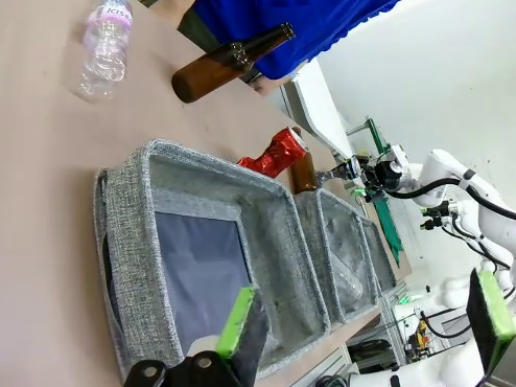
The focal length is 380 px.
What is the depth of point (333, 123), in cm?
167.5
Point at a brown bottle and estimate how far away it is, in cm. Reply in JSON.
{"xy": [231, 60], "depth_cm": 50.0}
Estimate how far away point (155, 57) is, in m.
0.507
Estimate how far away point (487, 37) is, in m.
2.564
